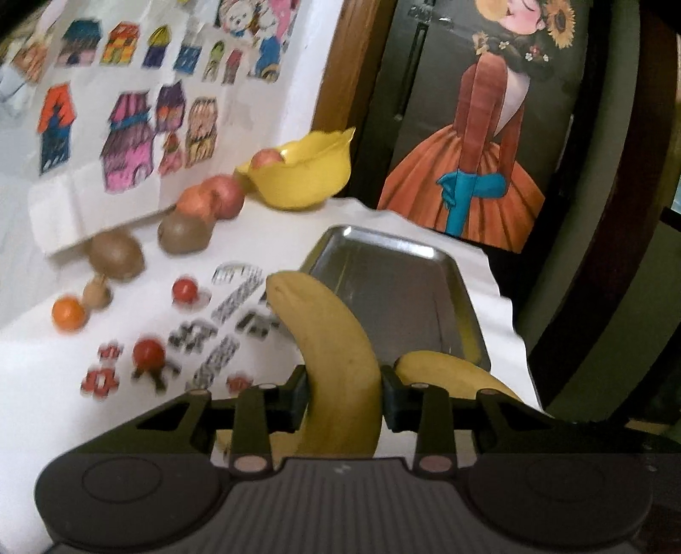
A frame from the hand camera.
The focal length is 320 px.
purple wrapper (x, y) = Not in view
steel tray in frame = Yes
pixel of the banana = (336, 362)
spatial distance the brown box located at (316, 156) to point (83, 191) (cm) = Not found
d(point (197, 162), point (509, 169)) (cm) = 93.2
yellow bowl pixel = (304, 179)
